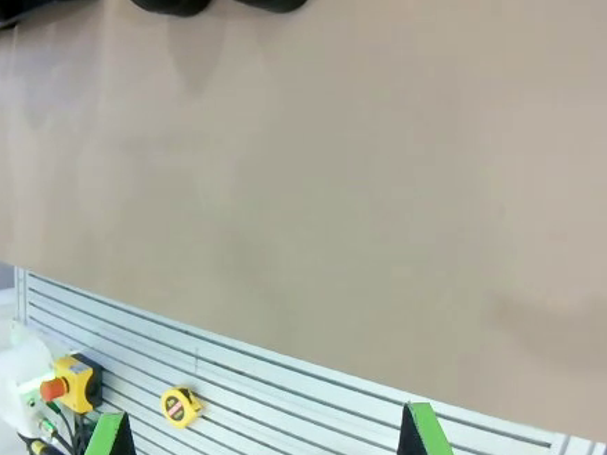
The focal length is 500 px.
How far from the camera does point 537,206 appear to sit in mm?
331

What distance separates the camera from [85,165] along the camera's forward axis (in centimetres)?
57.2

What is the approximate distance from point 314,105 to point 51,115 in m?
0.394

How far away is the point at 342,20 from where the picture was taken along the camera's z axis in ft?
1.297

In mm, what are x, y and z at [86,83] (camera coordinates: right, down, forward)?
(-262, -182, 563)

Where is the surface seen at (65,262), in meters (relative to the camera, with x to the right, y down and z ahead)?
(-0.310, 0.041, 0.606)

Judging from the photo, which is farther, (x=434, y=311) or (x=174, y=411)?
(x=174, y=411)

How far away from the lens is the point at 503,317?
0.347 metres

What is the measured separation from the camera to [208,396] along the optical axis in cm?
68.1

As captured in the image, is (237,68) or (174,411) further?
(174,411)

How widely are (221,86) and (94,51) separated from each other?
214 millimetres

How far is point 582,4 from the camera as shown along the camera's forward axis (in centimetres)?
30.0

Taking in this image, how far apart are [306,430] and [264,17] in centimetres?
47.9

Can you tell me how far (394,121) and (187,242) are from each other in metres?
0.239

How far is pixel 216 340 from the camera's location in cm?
66.7

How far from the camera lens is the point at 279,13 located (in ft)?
1.390

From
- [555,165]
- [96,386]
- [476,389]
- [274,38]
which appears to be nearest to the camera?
[555,165]

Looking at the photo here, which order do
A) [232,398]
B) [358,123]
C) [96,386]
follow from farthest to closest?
1. [96,386]
2. [232,398]
3. [358,123]

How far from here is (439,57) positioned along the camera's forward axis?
359 mm

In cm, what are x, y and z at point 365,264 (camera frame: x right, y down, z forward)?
(5.0, 2.9, 40.0)

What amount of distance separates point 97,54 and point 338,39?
1.041 feet

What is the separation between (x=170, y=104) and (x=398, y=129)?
9.54 inches
